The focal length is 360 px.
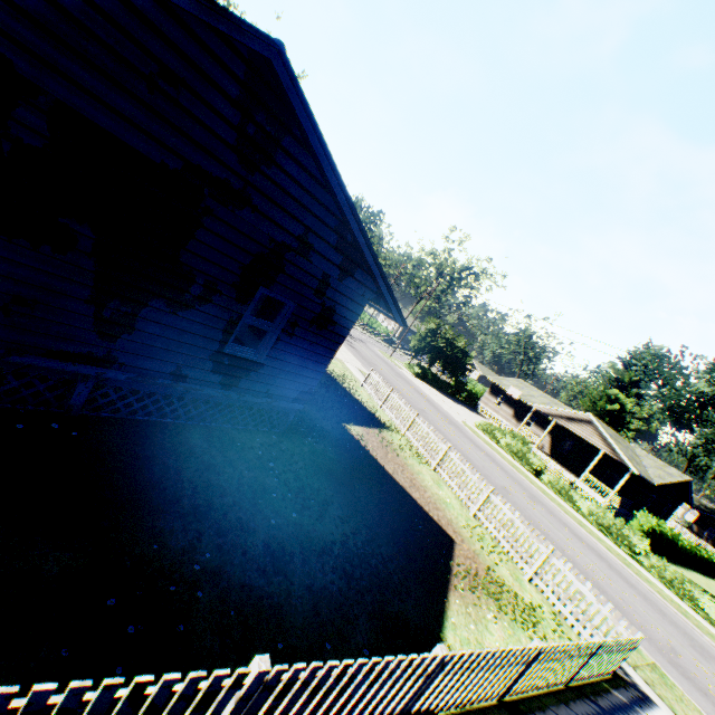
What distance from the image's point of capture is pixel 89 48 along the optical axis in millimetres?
4199

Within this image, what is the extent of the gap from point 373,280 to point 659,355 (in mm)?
27559

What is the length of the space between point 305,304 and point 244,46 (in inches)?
177

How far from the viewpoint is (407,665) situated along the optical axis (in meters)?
4.10

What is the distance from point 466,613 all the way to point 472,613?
8.2 inches

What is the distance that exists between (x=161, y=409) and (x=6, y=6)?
637 cm

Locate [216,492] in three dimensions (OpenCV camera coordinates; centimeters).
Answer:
(-259, 247, 656)

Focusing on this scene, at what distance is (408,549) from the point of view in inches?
335

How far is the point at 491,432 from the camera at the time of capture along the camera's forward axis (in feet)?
102

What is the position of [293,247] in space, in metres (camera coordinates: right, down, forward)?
(-1.30, -2.24, 7.26)

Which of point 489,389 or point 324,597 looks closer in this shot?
point 324,597

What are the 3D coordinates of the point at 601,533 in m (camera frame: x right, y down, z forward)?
(15.33, 11.05, 22.45)

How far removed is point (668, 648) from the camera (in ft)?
40.2

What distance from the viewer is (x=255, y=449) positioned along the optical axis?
28.1 ft

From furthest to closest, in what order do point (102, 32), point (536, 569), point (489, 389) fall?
point (489, 389)
point (536, 569)
point (102, 32)

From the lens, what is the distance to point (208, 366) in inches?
293

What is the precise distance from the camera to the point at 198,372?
7.36m

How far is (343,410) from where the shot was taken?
15.1 metres

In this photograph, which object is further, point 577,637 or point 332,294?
point 577,637

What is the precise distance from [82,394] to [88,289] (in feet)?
6.33

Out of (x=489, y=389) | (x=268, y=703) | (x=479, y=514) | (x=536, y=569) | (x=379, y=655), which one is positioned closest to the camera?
(x=268, y=703)

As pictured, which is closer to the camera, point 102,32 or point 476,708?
point 102,32

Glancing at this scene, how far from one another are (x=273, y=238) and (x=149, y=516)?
5.13 m
